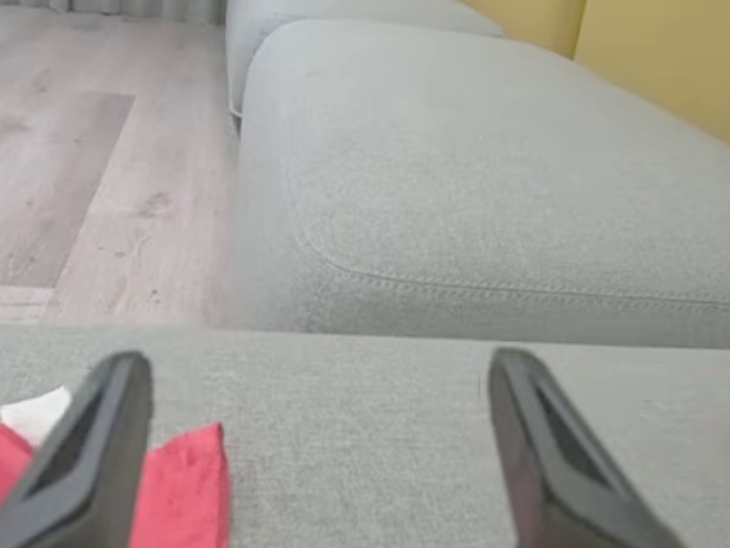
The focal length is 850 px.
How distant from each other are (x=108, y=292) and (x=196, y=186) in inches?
20.04

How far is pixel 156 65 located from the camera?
2594 mm

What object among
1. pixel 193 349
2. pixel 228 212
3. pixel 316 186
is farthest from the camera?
pixel 228 212

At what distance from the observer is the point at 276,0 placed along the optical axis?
1.786 metres

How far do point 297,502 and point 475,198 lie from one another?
426 millimetres

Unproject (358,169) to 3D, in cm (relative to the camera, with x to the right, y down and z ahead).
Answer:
(-0.6, -8.6, 71.1)

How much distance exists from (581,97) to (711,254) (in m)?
0.479

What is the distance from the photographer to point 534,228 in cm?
63.4

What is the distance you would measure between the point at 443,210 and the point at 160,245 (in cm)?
83.2

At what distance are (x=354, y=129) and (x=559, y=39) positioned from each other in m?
1.002

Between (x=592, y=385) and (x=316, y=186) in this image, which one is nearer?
(x=592, y=385)

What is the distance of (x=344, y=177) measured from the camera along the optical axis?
0.698m

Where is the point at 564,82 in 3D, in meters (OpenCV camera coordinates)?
(0.274, -0.264, 1.202)

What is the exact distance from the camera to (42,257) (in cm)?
127.7

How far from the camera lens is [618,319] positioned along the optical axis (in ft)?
1.957

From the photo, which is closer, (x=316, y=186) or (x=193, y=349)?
(x=193, y=349)

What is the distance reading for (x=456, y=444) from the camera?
313 millimetres

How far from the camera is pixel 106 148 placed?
1.799 metres

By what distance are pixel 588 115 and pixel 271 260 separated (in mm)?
503

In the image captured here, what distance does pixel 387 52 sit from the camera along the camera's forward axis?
120.0cm

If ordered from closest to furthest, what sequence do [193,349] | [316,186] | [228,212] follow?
[193,349], [316,186], [228,212]

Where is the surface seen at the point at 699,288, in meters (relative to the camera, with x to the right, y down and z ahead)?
(0.237, 0.011, 0.616)
